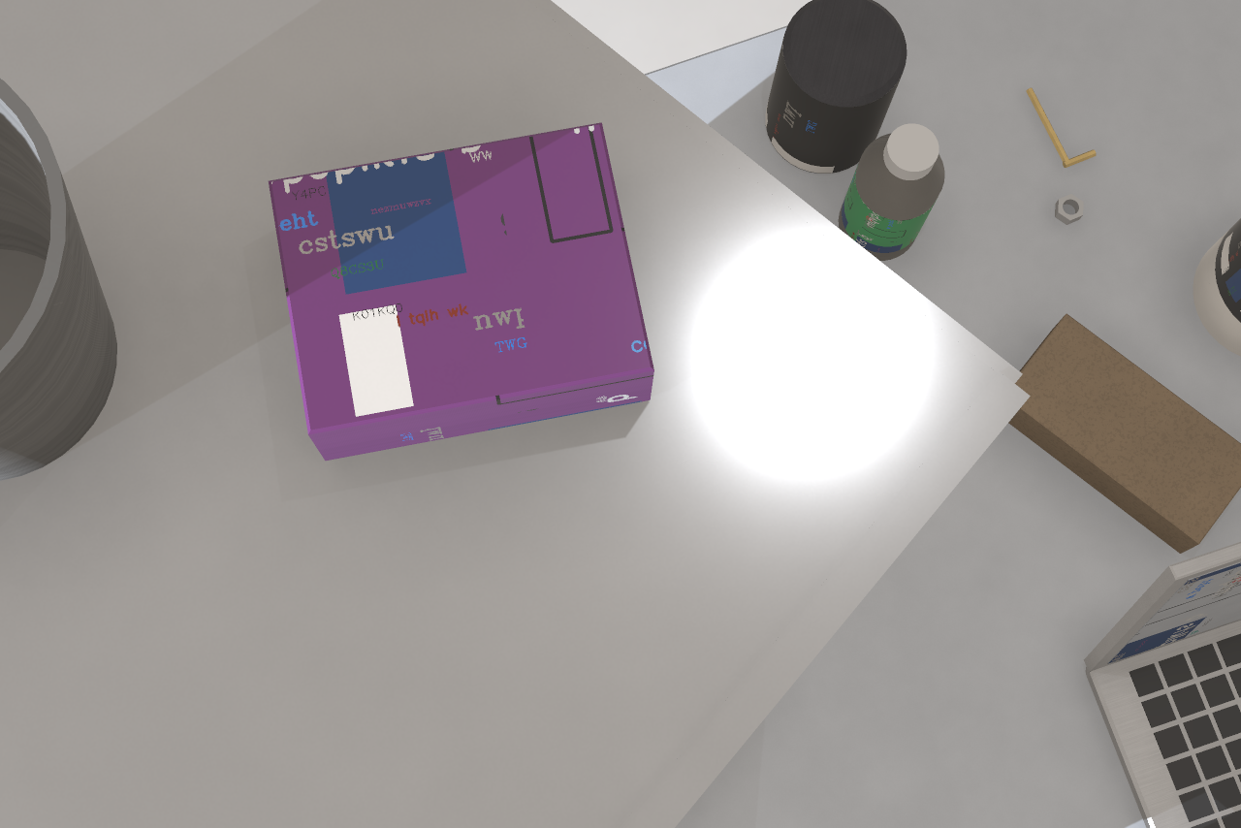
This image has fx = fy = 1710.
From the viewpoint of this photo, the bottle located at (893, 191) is 100.2 centimetres away.
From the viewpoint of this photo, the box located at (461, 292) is 40.1 centimetres away.
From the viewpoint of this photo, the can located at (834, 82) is 100.3 centimetres away.
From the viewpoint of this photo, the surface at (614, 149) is 44.1 centimetres away.
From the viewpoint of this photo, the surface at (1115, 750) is 101.8 centimetres away.
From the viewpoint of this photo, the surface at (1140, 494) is 102.2 centimetres away.
